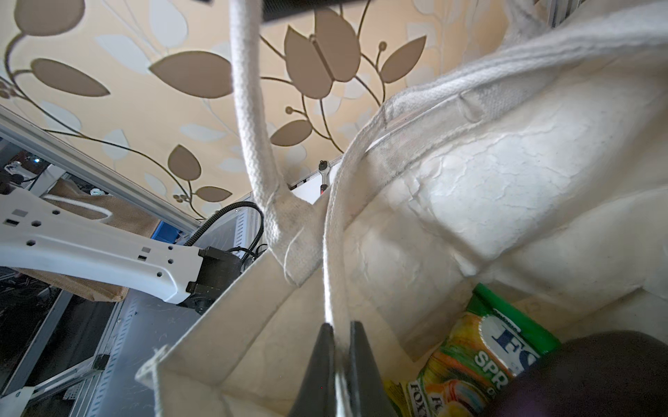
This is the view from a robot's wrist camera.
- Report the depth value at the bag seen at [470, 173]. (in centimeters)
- Close to 16.4 cm.
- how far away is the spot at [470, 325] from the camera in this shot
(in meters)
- Approximately 0.201 m.
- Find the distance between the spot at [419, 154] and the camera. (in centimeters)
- Estimated at 16.2 cm.
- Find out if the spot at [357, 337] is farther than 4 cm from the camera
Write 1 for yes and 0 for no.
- 1
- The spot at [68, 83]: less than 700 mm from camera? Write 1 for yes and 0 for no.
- 1
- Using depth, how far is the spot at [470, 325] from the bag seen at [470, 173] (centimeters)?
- About 12.5 cm apart.
